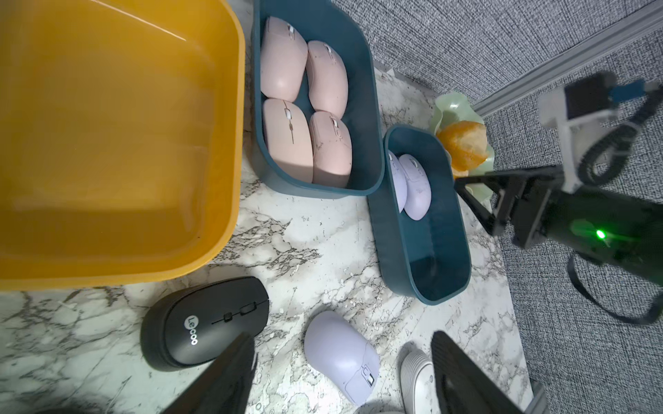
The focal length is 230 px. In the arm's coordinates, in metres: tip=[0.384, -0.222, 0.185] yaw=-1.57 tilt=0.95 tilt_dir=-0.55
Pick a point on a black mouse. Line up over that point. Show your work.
Black mouse: at (194, 322)
Spot straight below the gripper: (244, 312)
Offset right in the image ≈ -0.038 m
Offset up in the image ≈ -0.005 m
Image right, in the arm's axes = (cos(yaw), sin(yaw)) = (cos(-1.57), sin(-1.57)) = (0.001, -1.000)
Image up, in the arm's axes = (-sin(yaw), cos(yaw)) = (1.000, 0.001)
Move = offset right × image right + offset up × image up = -0.038 × (0.001, -1.000) + (-0.005) × (1.000, 0.001) = (-0.005, 0.038) m
Target = tip + move = (0.384, -0.222) + (-0.005, 0.038) = (0.379, -0.184) m
Length of the move = √((-0.005)² + 0.038²) = 0.038 m
Lined up before the move (within 0.02 m)? 0.038 ≥ 0.02, so no
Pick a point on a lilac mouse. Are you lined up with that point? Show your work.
Lilac mouse: at (339, 352)
Spot straight below the gripper: (244, 312)
Offset right in the image ≈ 0.098 m
Offset up in the image ≈ -0.042 m
Image right, in the arm's axes = (cos(yaw), sin(yaw)) = (cos(-1.57), sin(-1.57)) = (0.001, -1.000)
Image up, in the arm's axes = (-sin(yaw), cos(yaw)) = (1.000, 0.001)
Move = offset right × image right + offset up × image up = 0.098 × (0.001, -1.000) + (-0.042) × (1.000, 0.001) = (-0.042, -0.098) m
Target = tip + move = (0.384, -0.222) + (-0.042, -0.098) = (0.342, -0.320) m
Length of the move = √((-0.042)² + (-0.098)²) = 0.107 m
Lined up (within 0.02 m)? 0.107 ≥ 0.02, so no
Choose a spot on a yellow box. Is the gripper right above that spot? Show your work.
Yellow box: at (123, 75)
Spot straight below the gripper: (244, 312)
Offset right in the image ≈ -0.120 m
Offset up in the image ≈ 0.187 m
Image right, in the arm's axes = (cos(yaw), sin(yaw)) = (cos(-1.57), sin(-1.57)) = (0.001, -1.000)
Image up, in the arm's axes = (-sin(yaw), cos(yaw)) = (1.000, 0.001)
Move = offset right × image right + offset up × image up = -0.120 × (0.001, -1.000) + 0.187 × (1.000, 0.001) = (0.187, 0.120) m
Target = tip + move = (0.384, -0.222) + (0.187, 0.120) = (0.571, -0.102) m
Length of the move = √(0.187² + 0.120²) = 0.222 m
Lined up (within 0.02 m)? 0.222 ≥ 0.02, so no
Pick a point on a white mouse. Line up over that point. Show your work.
White mouse: at (418, 203)
Spot straight below the gripper: (244, 312)
Offset right in the image ≈ 0.247 m
Offset up in the image ≈ 0.139 m
Image right, in the arm's axes = (cos(yaw), sin(yaw)) = (cos(-1.57), sin(-1.57)) = (0.001, -1.000)
Image up, in the arm's axes = (-sin(yaw), cos(yaw)) = (1.000, 0.001)
Move = offset right × image right + offset up × image up = 0.247 × (0.001, -1.000) + 0.139 × (1.000, 0.001) = (0.139, -0.247) m
Target = tip + move = (0.384, -0.222) + (0.139, -0.247) = (0.523, -0.469) m
Length of the move = √(0.139² + (-0.247)²) = 0.283 m
Lined up before the move (within 0.02 m)? 0.283 ≥ 0.02, so no
